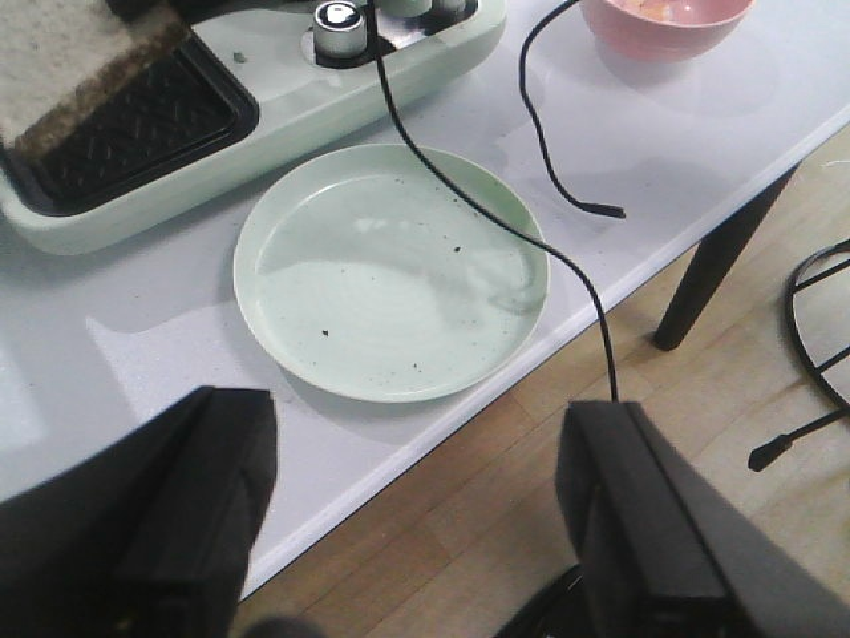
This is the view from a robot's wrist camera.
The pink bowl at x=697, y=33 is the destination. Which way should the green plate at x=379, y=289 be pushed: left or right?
right
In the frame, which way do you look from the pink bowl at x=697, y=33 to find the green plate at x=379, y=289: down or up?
down
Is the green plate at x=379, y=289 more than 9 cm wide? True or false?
true
